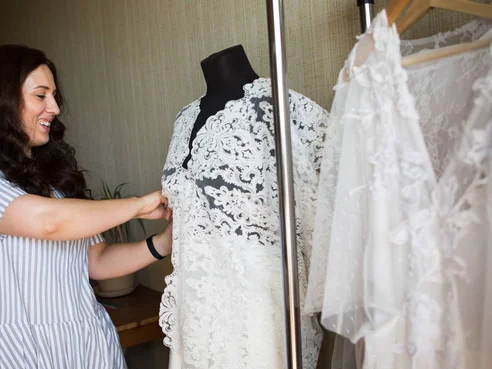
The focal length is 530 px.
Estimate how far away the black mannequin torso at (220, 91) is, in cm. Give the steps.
Endpoints: (256, 73), (182, 166)
Physical size ≈ 25.4 cm
Size in the image = √((256 − 182)² + (166 − 73)²) = 119 px
Depth = focal length × physical size ÷ size in the image = 530 × 25.4 ÷ 119 = 113.1 cm
